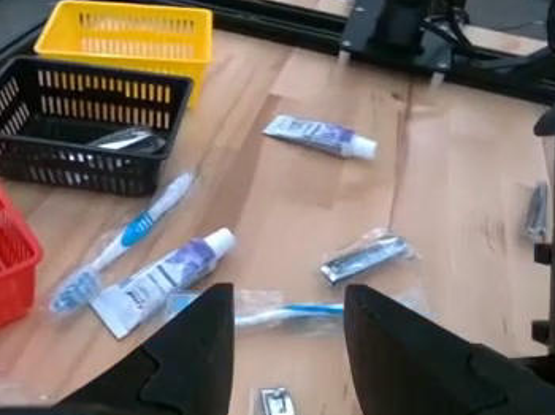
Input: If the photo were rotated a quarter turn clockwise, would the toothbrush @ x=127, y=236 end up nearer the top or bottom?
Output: top
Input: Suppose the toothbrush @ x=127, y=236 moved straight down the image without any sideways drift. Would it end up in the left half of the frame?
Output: yes
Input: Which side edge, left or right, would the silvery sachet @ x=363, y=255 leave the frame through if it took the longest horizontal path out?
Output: left
